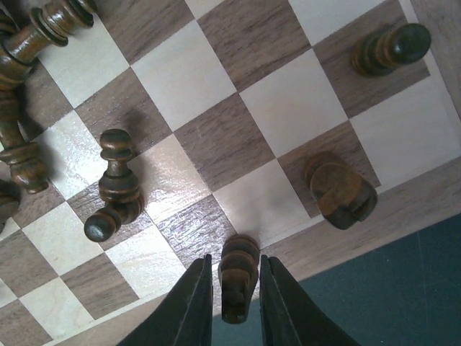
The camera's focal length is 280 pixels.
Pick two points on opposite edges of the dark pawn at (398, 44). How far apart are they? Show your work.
Actual span ≈ 2.6 cm
Opposite edges: (353, 66), (428, 31)
Span in pixels = √((428 − 353)² + (66 − 31)²) = 83 px
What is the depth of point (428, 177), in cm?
10.8
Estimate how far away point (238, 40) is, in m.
0.102
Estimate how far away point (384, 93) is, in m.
0.102
